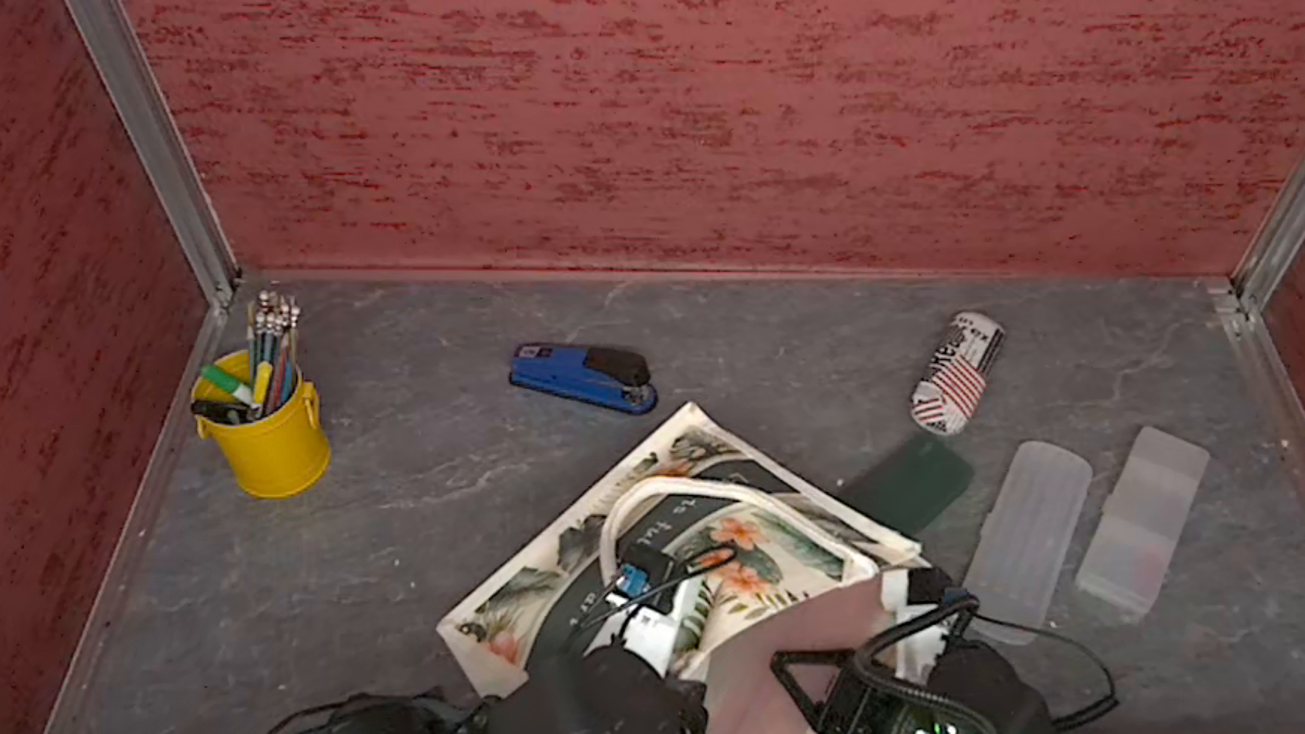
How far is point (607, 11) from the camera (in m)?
0.996
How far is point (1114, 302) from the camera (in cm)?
121.4
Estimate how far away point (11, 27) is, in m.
0.893
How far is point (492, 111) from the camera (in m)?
1.084
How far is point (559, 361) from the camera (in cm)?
110.5
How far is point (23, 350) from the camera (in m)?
0.909
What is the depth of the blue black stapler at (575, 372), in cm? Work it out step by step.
Real size ~ 14.5 cm
Opposite edges: (507, 364), (643, 380)
Apparent size = sqrt((643 - 507)**2 + (380 - 364)**2) = 137 px
Focal length ~ 1080 px
Depth = focal length * real size / apparent size = 1080 * 14.5 / 137 = 114.3 cm
